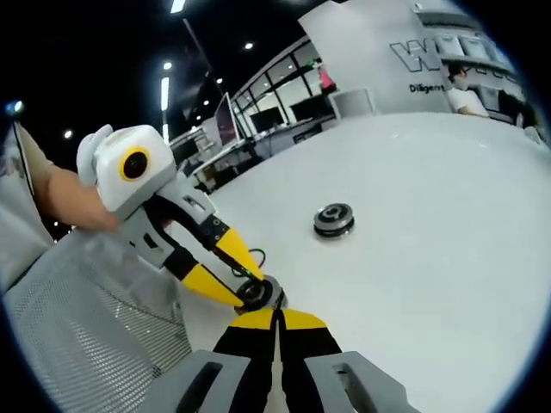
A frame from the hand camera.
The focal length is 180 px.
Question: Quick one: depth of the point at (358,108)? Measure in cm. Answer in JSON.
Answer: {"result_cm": 139.8}

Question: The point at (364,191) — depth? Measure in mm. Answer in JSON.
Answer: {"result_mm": 229}

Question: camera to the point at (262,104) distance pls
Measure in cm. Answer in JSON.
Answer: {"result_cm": 372.2}

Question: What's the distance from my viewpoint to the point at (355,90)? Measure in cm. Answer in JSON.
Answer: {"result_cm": 127.5}

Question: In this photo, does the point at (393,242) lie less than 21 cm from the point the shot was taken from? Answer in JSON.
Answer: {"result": true}

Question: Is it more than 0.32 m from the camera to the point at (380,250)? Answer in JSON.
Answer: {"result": false}

